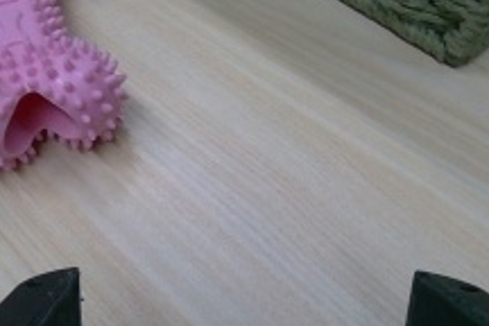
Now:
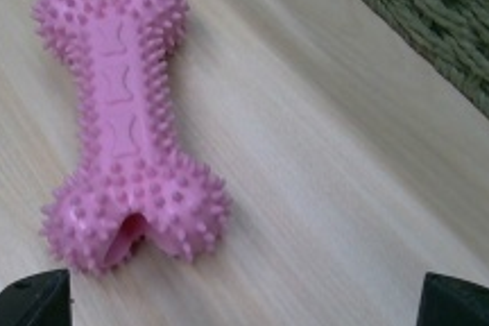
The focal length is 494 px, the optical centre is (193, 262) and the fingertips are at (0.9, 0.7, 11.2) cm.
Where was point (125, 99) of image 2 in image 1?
[10, 0]
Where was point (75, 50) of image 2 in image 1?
out of view
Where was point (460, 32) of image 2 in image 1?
out of view
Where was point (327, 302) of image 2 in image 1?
[240, 174]
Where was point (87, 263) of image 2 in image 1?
out of view
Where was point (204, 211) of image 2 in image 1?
[98, 80]
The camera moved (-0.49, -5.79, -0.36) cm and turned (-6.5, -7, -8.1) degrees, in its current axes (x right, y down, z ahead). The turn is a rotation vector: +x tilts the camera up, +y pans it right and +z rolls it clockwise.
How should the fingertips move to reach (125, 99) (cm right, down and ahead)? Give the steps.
In image 1: (10, 0)
Lens distortion: small
Without the rotation = (10, 0) rotated by (6.5, 7, 8.1) degrees = (109, -87)
Parallax in y = -87 - 99 = -186 px
Pixels from centre = -87 - 262 = -349 px
Depth = (focal length * move down - pixels from centre * move ahead) / parallax = (494 * (-5.79) - (-349) * (-0.36)) / (-186) = (-2860.26 - 125.64) / (-186) = -2985.9 / (-186) = 16.1 cm
Right of the camera = (x - centre x) * depth / focal length = (125 - 193) * 16.1 / 494 = -2.2 cm
Down from the camera = (y - centre y) * depth / focal length = (99 - 262) * 16.1 / 494 = -5.3 cm
From the fingertips = (right, down, depth) - fingertips = (-2.2, -5.3, 16.1) - (0.9, 0.7, 11.2) = (-3.1, -6.0, 4.9) cm
Is that point where the fingertips would close? no
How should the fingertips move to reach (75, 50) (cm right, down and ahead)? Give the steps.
In image 1: out of view, so can't triangulate
Depth by eye ~ 17.1 cm
Right of the camera = (x - centre x) * depth / focal length = (75 - 193) * 17.1 / 494 = -4.1 cm
Down from the camera = (y - centre y) * depth / focal length = (50 - 262) * 17.1 / 494 = -7.3 cm
From the fingertips = (right, down, depth) - fingertips = (-4.1, -7.3, 17.1) - (0.9, 0.7, 11.2) = (-5.0, -8.0, 5.9) cm
Is that point where the fingertips would close? no
